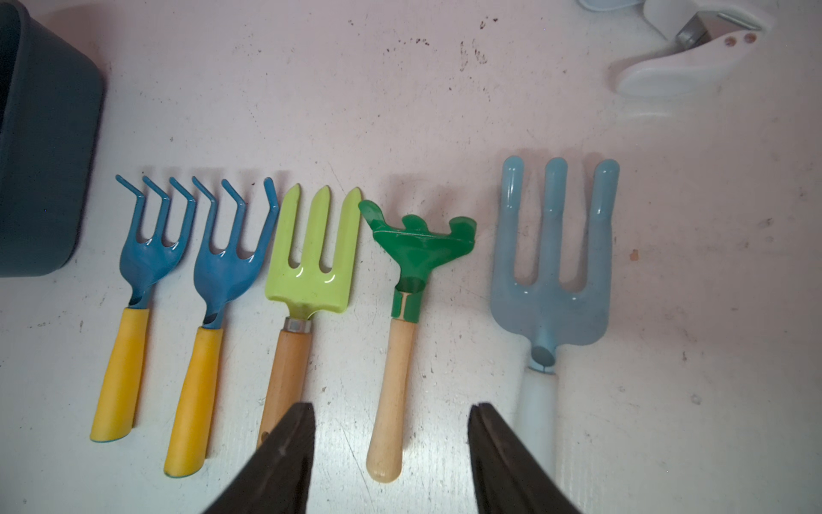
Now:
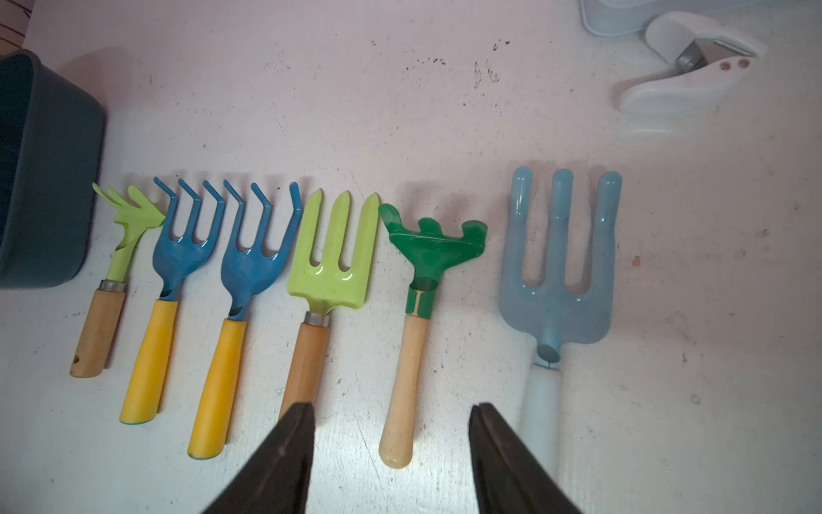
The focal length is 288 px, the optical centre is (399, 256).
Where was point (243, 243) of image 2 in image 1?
[217, 244]
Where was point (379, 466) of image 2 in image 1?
[368, 478]
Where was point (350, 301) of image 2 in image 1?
[333, 305]
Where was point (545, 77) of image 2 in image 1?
[536, 57]
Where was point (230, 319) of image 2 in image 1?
[204, 327]
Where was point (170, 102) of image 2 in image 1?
[132, 91]
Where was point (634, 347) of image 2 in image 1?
[632, 346]
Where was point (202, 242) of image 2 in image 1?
[172, 244]
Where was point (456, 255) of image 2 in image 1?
[444, 253]
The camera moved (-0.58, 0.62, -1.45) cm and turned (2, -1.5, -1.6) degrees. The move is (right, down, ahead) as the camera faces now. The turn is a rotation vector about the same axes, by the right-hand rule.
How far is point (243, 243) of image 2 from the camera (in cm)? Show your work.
In image 1: (217, 244)
Lens distortion: small
Corrected for the turn = (217, 244) rotated by (-2, 1.5, 1.6) degrees = (228, 249)
Disparity in x = 228 − 243 = -15 px
Pixels from centre = 228 − 399 = -171 px
Depth = (focal length × move right − pixels from centre × move ahead) / disparity = (288 × (-0.58) − (-171) × (-1.45)) / (-15) = (-167.04 − 247.95) / (-15) = -414.99 / (-15) = 27.7 cm
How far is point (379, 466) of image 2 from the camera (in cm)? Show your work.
In image 1: (368, 478)
Lens distortion: small, but non-square pixels can throw off triangulation
Depth by eye ≈ 20.6 cm
